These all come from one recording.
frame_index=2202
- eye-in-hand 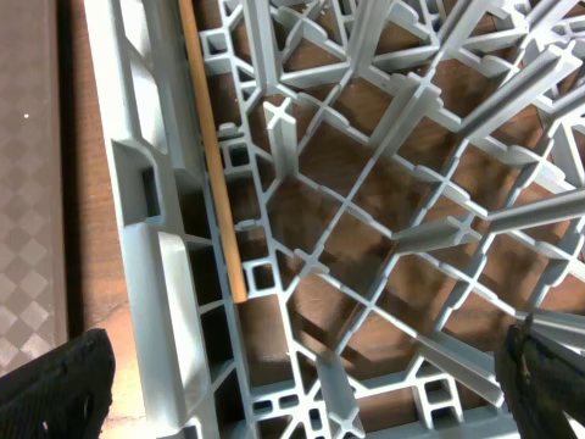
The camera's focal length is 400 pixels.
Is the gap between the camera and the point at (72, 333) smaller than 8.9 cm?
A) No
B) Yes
A) No
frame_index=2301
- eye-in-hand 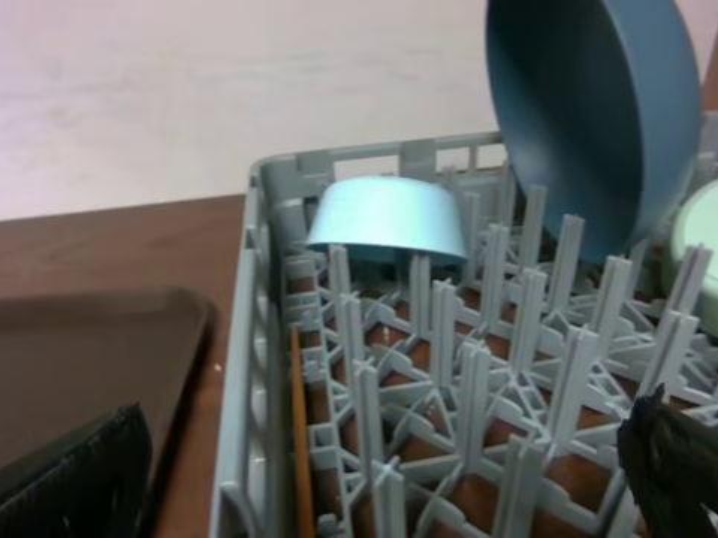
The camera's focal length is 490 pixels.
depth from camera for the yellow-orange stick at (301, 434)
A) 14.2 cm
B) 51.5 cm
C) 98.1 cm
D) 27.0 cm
D) 27.0 cm
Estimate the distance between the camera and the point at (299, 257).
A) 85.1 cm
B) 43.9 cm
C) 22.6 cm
B) 43.9 cm
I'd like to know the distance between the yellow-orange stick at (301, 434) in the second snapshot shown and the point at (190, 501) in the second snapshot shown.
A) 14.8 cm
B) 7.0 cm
B) 7.0 cm
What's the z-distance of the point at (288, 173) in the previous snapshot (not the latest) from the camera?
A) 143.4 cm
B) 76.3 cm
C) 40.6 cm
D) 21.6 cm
D) 21.6 cm
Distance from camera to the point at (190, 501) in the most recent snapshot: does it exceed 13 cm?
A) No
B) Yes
B) Yes
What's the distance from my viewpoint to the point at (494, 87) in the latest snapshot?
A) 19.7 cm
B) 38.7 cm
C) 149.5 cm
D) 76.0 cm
B) 38.7 cm
